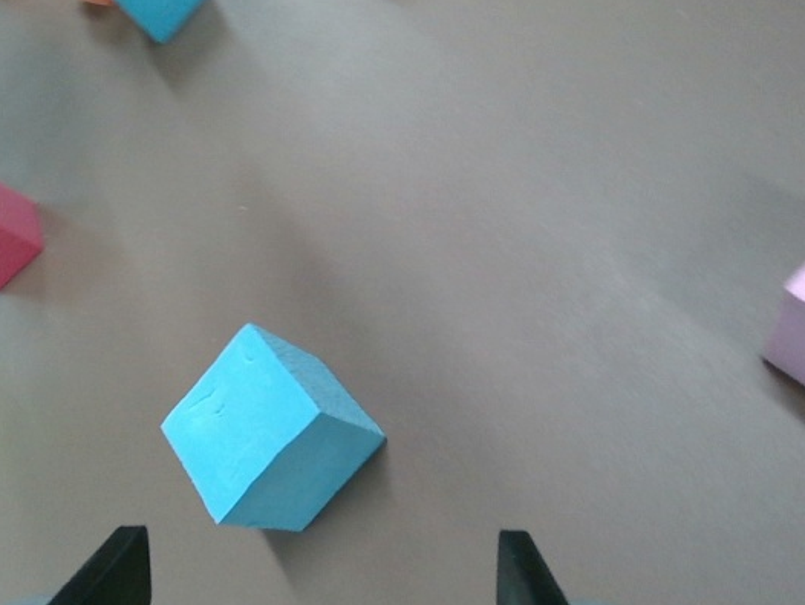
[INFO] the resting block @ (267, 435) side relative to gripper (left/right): Left
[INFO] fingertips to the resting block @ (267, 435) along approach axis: 71 millimetres
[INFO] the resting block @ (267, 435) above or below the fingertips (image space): Above
